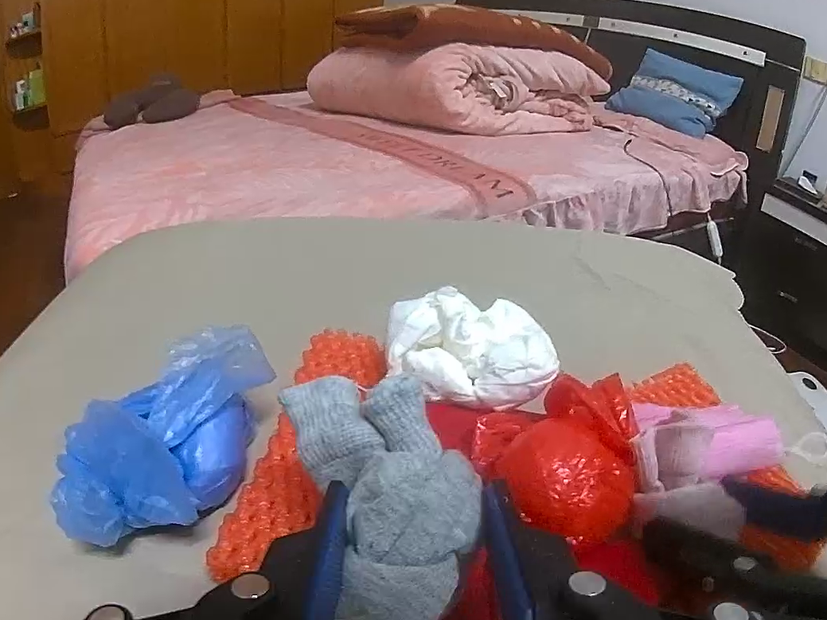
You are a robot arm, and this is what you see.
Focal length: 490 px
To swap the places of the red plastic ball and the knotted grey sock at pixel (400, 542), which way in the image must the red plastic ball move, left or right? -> left
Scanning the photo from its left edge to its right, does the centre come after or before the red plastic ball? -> before
